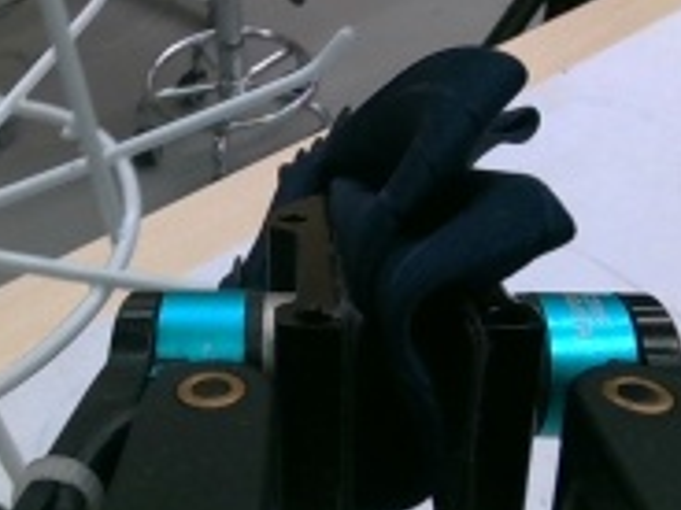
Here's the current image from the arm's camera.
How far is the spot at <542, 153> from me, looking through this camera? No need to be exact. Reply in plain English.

0.49 m from the camera.

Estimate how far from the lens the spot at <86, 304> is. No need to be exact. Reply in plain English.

0.13 m.

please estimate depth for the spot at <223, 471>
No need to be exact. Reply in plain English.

Depth: 0.06 m.

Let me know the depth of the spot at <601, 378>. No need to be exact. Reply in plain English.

The camera is 0.07 m from the spot at <601, 378>.

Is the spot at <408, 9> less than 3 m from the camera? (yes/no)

yes

